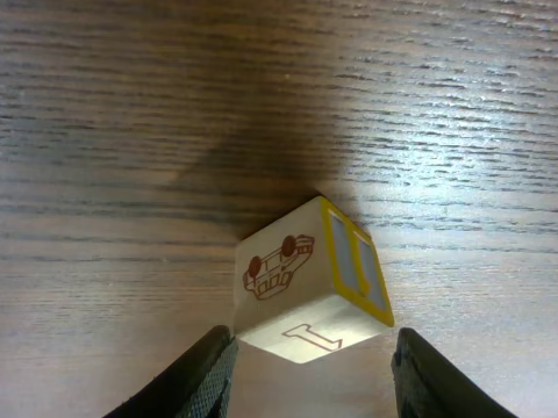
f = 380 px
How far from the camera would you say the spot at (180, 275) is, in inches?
4.9 in
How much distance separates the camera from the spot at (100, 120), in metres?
0.083 m
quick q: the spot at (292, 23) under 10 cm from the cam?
Yes
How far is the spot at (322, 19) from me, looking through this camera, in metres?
0.068 m
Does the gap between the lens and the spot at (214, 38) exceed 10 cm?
No
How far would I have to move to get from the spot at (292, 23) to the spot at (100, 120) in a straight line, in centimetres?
4.5 cm
